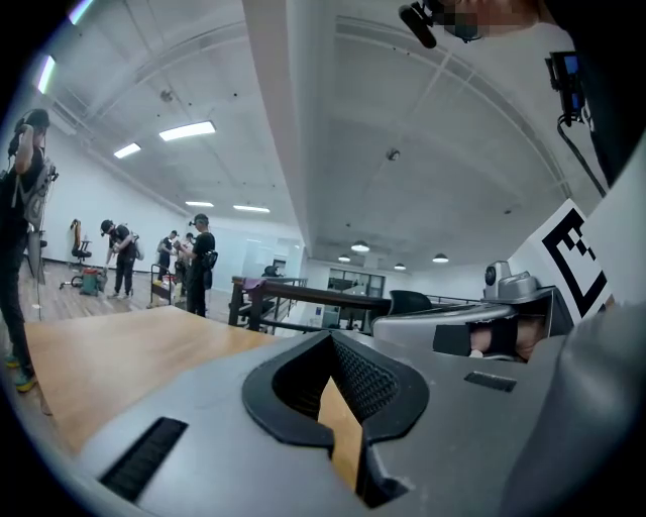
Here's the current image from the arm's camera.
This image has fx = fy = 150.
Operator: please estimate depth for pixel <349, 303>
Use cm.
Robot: Pixel <349, 303> sits about 91.6 cm away.
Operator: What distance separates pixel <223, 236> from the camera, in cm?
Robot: Estimated at 480.5 cm.
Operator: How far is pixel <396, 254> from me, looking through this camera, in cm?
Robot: Its depth is about 649.5 cm.
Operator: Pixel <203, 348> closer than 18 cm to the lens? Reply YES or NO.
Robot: NO
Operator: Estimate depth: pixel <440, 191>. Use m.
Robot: Close to 2.876 m.
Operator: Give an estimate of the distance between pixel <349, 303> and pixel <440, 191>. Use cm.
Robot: My estimate is 364.7 cm.
